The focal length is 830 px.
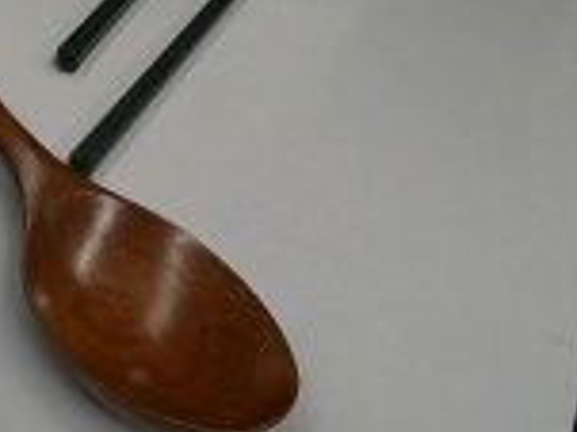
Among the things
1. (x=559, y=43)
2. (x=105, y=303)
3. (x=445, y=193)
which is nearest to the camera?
(x=105, y=303)

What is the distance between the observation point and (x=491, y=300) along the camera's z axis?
0.21m

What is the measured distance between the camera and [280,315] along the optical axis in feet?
0.61

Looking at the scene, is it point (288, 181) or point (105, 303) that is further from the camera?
point (288, 181)

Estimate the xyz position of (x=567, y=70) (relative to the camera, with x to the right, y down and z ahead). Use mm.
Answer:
(83, -44, 289)

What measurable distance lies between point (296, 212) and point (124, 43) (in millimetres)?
71

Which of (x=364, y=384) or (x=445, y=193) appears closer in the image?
(x=364, y=384)

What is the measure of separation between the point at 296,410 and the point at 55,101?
100 mm

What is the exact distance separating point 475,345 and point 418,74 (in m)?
0.10

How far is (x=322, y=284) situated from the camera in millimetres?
197

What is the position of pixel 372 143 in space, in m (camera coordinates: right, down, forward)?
(0.021, -0.019, 0.236)

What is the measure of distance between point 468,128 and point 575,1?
0.308 feet

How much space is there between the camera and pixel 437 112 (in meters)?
0.25

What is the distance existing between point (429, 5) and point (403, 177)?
0.09 m

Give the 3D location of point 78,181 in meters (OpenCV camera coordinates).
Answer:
(-0.045, -0.008, 0.175)

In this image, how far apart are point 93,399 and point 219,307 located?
31 millimetres

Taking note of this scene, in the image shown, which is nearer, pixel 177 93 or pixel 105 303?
pixel 105 303

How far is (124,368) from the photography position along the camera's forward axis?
0.490 ft

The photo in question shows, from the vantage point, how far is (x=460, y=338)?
19.9 centimetres

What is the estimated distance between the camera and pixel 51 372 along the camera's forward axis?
0.16 m

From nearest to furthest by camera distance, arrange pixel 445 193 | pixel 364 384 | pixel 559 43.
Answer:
pixel 364 384 < pixel 445 193 < pixel 559 43

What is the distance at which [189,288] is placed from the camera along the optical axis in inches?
6.46

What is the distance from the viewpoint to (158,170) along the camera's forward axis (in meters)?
0.20
